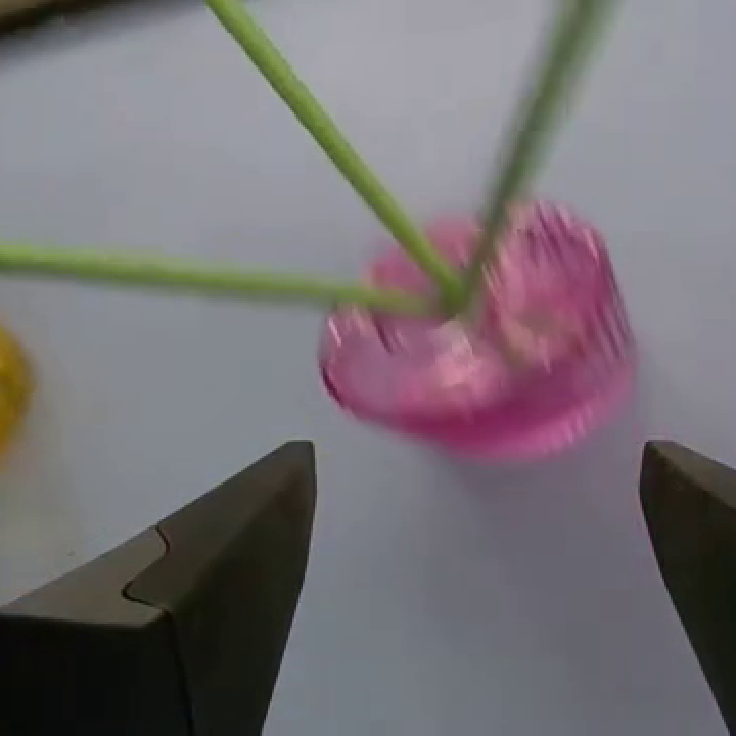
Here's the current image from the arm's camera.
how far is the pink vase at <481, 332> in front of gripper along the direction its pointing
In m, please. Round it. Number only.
0.03
